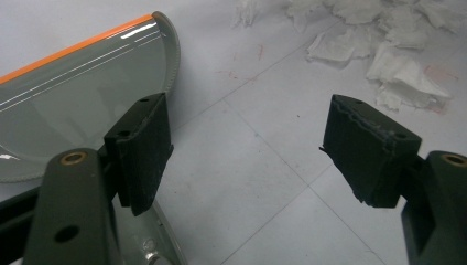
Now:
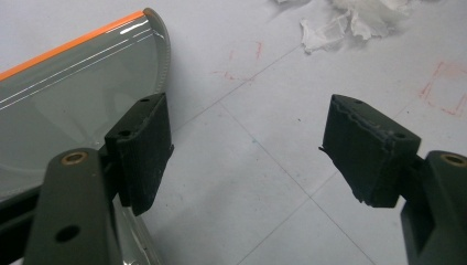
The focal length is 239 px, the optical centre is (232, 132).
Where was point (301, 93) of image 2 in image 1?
[300, 91]
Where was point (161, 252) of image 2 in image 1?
[170, 234]
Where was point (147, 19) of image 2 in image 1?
[155, 22]
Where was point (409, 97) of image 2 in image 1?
[399, 97]
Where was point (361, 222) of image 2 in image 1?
[355, 208]
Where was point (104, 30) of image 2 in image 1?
[115, 31]
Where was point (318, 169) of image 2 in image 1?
[316, 160]
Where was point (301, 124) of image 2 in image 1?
[300, 119]
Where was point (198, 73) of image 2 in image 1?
[204, 72]
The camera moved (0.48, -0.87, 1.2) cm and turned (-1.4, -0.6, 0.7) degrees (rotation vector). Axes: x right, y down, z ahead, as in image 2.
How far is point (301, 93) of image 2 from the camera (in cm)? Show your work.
Same point in image 1: (300, 91)
Lens distortion: small
Without the rotation = (300, 91) rotated by (1.4, 0.6, -0.7) degrees = (302, 84)
Parallax in y = 84 − 93 = -9 px, too small to triangulate
Depth by eye ≈ 17.6 cm
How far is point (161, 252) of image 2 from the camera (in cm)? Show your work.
Same point in image 1: (170, 234)
Lens distortion: small
Without the rotation = (170, 234) rotated by (1.4, 0.6, -0.7) degrees = (174, 228)
Parallax in y = 228 − 252 = -24 px
Pixels from centre = 228 − 132 = 96 px
Depth = (focal length × move down − pixels from centre × move ahead) ÷ parallax = (239 × (-0.87) − 96 × 1.2) ÷ (-24) = (-207.93 − 115.2) ÷ (-24) = -323.13 ÷ (-24) = 13.5 cm
